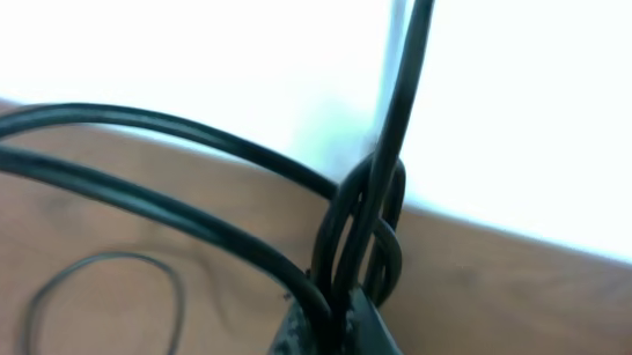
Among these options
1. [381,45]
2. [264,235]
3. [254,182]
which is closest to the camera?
[381,45]

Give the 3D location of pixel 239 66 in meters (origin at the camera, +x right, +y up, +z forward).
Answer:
(-0.062, 0.089, 0.303)

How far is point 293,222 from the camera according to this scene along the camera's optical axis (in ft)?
1.332

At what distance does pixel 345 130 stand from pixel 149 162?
211 mm

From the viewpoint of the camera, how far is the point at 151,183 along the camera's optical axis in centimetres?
38.6

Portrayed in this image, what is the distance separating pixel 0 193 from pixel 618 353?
0.675 m

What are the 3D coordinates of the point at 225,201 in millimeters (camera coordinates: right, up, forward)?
(-96, -26, 397)

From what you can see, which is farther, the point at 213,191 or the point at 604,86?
the point at 213,191

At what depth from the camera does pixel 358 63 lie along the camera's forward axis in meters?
0.286

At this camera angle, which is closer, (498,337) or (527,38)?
(527,38)

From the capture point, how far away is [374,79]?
0.295 meters

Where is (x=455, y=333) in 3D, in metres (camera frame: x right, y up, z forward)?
(0.146, -0.164, 0.388)

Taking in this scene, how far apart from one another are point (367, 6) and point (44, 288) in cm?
33.9

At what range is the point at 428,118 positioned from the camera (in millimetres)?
323

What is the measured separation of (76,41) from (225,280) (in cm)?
24.0

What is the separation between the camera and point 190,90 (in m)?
0.332

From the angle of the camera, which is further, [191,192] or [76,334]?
[191,192]

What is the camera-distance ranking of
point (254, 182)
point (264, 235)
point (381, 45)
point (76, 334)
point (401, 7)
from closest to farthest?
point (401, 7) → point (381, 45) → point (76, 334) → point (264, 235) → point (254, 182)

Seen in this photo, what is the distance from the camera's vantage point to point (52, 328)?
0.298m

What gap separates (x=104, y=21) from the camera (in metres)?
0.287

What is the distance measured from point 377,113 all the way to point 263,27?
118 millimetres

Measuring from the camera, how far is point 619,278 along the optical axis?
0.491 metres

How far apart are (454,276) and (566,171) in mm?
160
